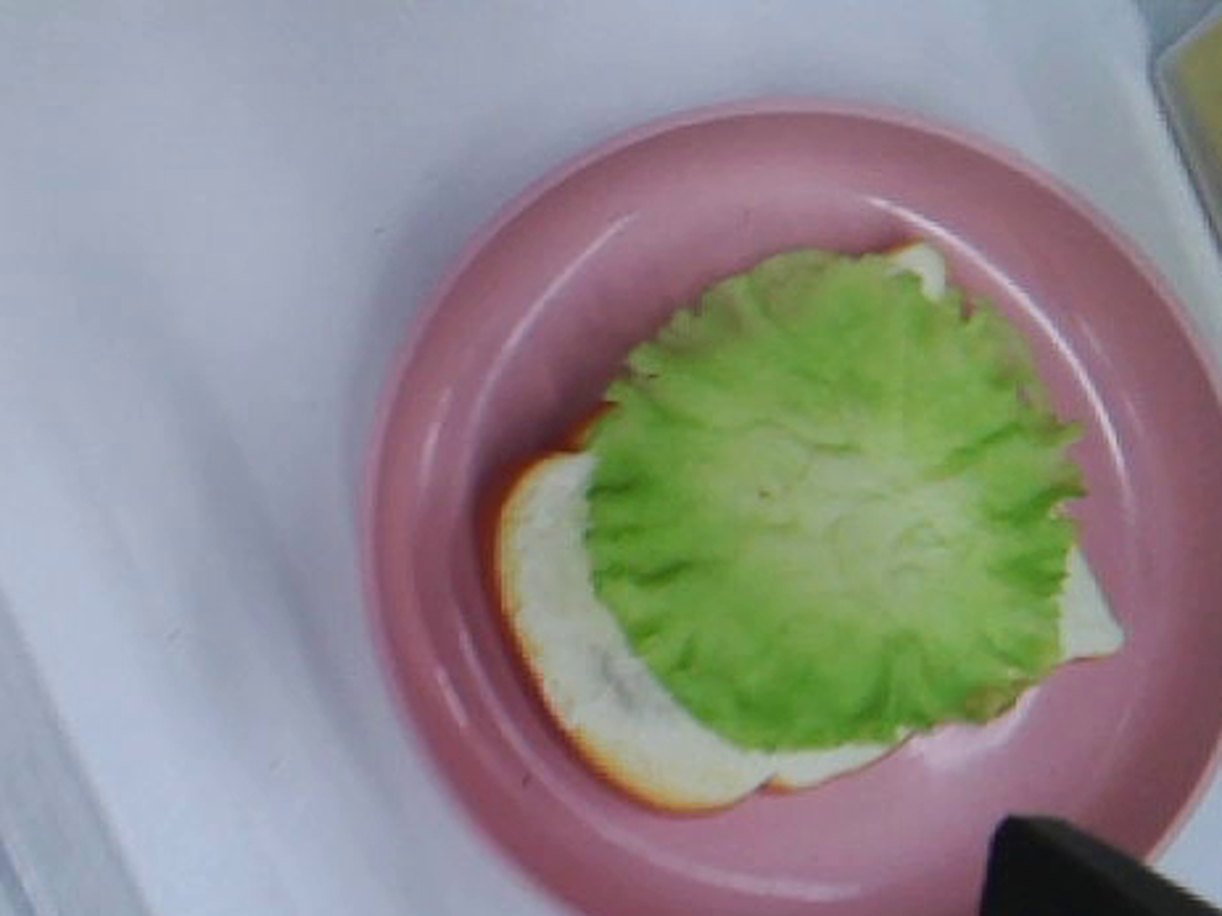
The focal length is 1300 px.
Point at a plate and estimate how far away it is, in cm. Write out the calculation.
Location: (837, 885)
Endpoints: (442, 768), (1177, 311)
Size in pixels = √((1177 - 442)² + (768 - 311)²) = 865 px
True size ≈ 19.6 cm
Distance from the camera = focal length × true size / size in pixels = 1300 × 19.6 / 865 = 29.5 cm
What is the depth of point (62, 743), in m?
0.316
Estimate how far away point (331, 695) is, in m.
0.320
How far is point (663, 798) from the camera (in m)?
0.297
